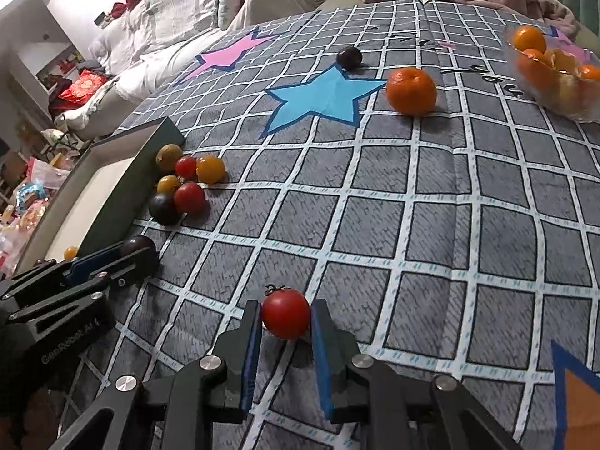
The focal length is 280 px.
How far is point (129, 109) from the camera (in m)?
1.500
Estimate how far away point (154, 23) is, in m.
1.435
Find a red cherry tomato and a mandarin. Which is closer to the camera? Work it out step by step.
Red cherry tomato: pixel (286, 314), depth ≈ 10.8 cm
Mandarin: pixel (411, 84), depth ≈ 15.6 cm
Depths: 10.8 < 15.6
Answer: red cherry tomato
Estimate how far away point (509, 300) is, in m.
0.095
